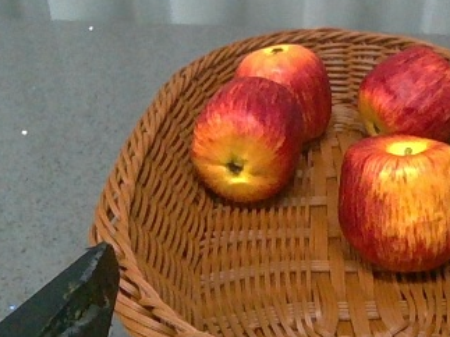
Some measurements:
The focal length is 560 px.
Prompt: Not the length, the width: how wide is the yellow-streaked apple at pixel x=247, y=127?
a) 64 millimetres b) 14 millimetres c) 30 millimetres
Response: a)

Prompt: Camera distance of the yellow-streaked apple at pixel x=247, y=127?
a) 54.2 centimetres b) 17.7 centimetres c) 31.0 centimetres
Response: c)

